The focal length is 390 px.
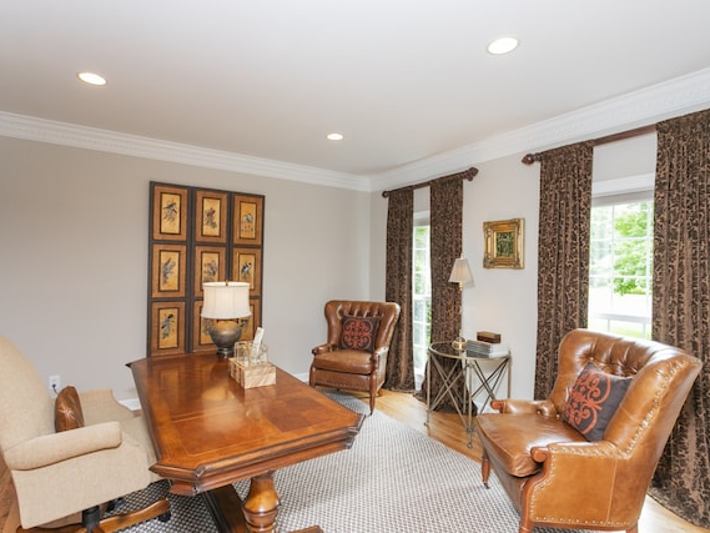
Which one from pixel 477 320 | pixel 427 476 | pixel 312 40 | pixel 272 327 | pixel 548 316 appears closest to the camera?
pixel 312 40

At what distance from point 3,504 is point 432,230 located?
12.8ft

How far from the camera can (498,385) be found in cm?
365

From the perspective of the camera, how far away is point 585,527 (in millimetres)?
1848

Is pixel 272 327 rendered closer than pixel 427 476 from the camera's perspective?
No

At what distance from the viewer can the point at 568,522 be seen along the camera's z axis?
6.03 feet

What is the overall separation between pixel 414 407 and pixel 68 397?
3.01 m

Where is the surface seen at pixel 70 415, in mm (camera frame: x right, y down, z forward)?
(-1253, 654, 1703)

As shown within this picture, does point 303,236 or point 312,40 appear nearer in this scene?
point 312,40

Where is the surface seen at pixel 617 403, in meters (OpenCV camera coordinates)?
(1.32, 0.69, 2.02)

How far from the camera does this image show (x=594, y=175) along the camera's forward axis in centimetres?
297

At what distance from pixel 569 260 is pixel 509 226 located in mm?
640

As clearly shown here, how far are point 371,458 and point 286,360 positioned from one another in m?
2.03

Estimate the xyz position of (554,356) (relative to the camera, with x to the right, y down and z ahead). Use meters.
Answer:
(1.54, 0.70, 3.09)

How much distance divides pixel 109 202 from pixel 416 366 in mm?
3636

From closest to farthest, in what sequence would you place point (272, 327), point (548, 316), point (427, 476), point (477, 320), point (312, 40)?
point (312, 40) → point (427, 476) → point (548, 316) → point (477, 320) → point (272, 327)

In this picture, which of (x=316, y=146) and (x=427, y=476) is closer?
(x=427, y=476)

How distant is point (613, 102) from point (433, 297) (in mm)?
2240

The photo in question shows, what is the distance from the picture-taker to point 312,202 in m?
4.84

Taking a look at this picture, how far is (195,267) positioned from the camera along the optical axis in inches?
158

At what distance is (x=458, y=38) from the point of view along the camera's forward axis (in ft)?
6.75

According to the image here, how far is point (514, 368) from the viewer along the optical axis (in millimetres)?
3486

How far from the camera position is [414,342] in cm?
469
